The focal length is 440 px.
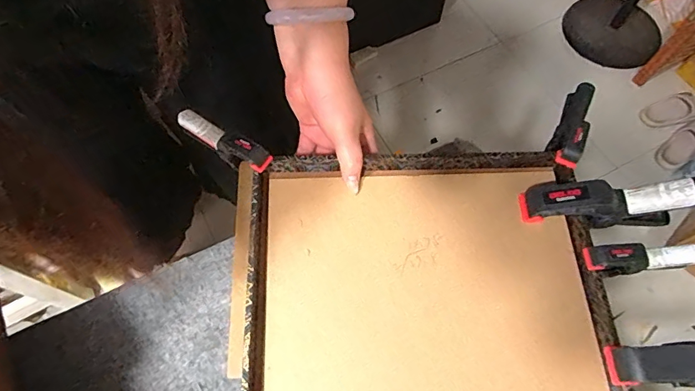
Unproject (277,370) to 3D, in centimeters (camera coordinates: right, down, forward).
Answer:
(-6.0, 15.0, 37.5)

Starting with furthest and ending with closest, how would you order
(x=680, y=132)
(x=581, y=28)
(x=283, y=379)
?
(x=581, y=28)
(x=680, y=132)
(x=283, y=379)

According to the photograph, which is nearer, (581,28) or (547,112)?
(547,112)

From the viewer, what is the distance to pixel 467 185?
0.449 metres

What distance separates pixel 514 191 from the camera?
451 millimetres

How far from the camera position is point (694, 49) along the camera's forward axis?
147.1 cm

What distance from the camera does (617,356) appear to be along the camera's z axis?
0.357m

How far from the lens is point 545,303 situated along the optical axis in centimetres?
40.6

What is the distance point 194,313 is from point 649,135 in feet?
5.139

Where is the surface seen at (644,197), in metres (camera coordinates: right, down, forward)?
(0.276, 0.002, 0.409)

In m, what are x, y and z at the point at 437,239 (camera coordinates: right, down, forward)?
(0.087, 0.043, 0.425)

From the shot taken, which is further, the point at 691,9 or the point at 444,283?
the point at 691,9

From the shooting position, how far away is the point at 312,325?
1.288 feet

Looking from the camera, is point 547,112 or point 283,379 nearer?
point 283,379

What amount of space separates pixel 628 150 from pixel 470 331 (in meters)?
1.377

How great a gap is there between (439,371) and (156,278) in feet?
0.978

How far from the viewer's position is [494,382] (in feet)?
1.239

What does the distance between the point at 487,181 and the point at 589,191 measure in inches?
3.64

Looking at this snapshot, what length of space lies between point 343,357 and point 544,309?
188 millimetres

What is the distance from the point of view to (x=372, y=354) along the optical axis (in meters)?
0.384

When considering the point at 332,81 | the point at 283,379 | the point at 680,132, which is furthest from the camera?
the point at 680,132

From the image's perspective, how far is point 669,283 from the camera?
1.271 meters

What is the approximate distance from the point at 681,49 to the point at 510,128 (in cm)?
66.6
